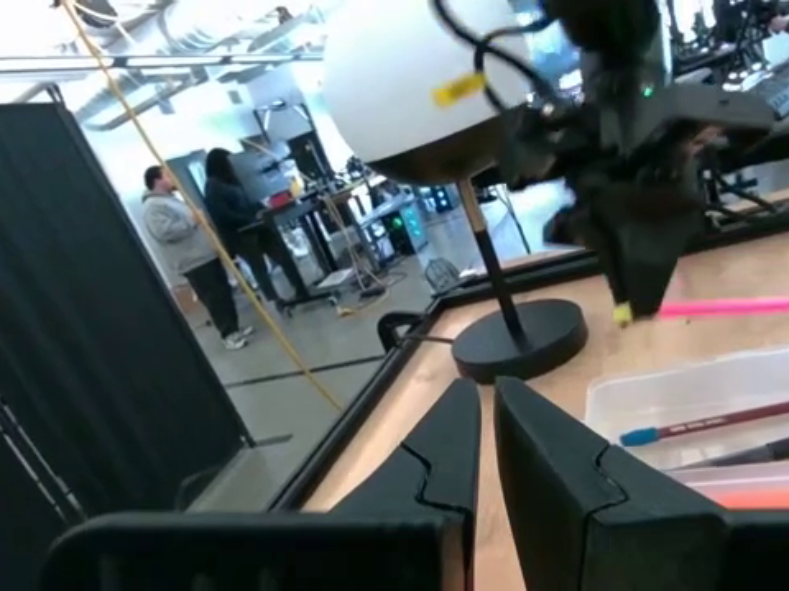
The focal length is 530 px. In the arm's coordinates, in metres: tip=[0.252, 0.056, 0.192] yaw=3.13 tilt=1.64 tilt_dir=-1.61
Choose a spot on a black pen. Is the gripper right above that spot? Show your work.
Black pen: at (771, 447)
Spot straight below the gripper: below the picture
Offset right in the picture: about 0.148 m
Offset up in the picture: about 0.198 m
Picture right, in the arm's axes = (cos(yaw), sin(yaw)) = (cos(3.13), sin(3.13)) = (-1.000, 0.012)
Picture up, in the arm's axes = (-sin(yaw), cos(yaw)) = (-0.012, -1.000)
Move = offset right * picture right + offset up * picture up = 0.148 * (-1.000, 0.012) + 0.198 * (-0.012, -1.000) = (-0.150, -0.196) m
New position = tip + move = (0.252, 0.056) + (-0.150, -0.196) = (0.102, -0.140) m
Distance to move = sqrt((-0.150)^2 + (-0.196)^2) = 0.247 m
Lined up (within 0.02 m)? 0.247 >= 0.02, so no
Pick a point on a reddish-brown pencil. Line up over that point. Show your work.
Reddish-brown pencil: at (771, 409)
Spot straight below the gripper: below the picture
Offset right in the picture: about 0.170 m
Offset up in the picture: about 0.234 m
Picture right, in the arm's axes = (cos(yaw), sin(yaw)) = (cos(3.13), sin(3.13)) = (-1.000, 0.012)
Picture up, in the arm's axes = (-sin(yaw), cos(yaw)) = (-0.012, -1.000)
Move = offset right * picture right + offset up * picture up = 0.170 * (-1.000, 0.012) + 0.234 * (-0.012, -1.000) = (-0.173, -0.232) m
New position = tip + move = (0.252, 0.056) + (-0.173, -0.232) = (0.079, -0.176) m
Distance to move = sqrt((-0.173)^2 + (-0.232)^2) = 0.289 m
Lined up already (within 0.02 m)? 0.289 >= 0.02, so no
